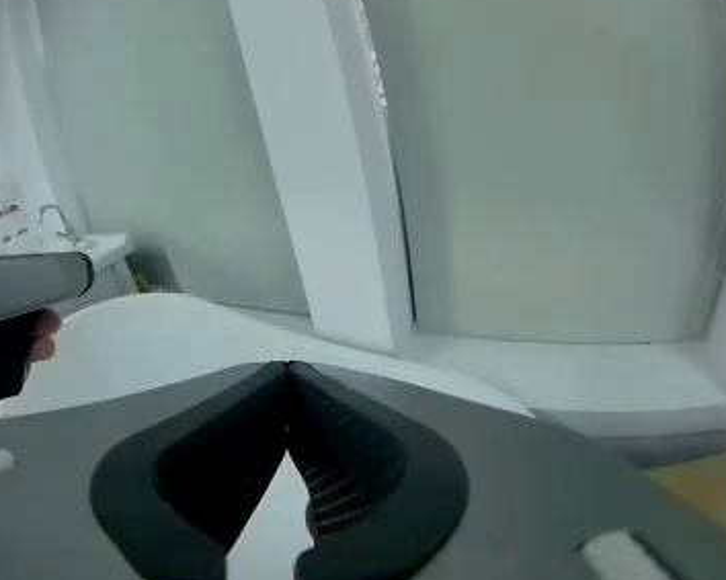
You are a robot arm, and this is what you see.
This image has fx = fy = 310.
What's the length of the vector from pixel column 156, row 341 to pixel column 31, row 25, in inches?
77.5 inches
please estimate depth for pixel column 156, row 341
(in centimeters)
92.0 centimeters
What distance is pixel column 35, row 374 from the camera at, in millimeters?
600 millimeters
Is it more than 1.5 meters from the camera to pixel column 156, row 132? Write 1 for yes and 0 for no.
0
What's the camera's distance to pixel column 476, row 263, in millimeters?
758 millimeters
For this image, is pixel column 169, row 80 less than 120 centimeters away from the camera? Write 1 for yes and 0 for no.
1
